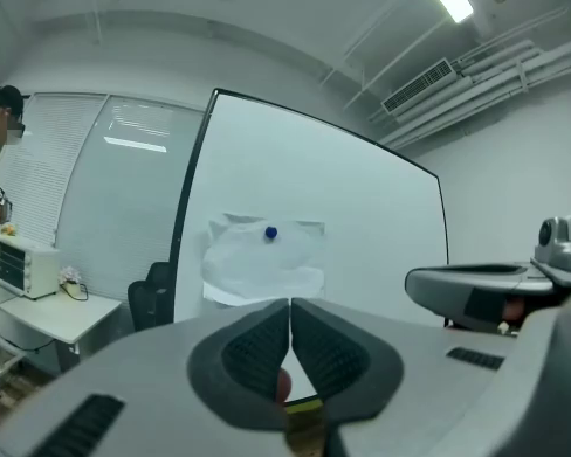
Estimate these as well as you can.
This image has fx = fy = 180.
Operator: Tell me the distance between the camera and the magnet. In centimeters, please. Just the number.
Robot: 40.8
Operator: whether the surface at column 305, row 103 is farther from the viewer than the surface at column 186, row 184
(Y/N)
Robot: Y
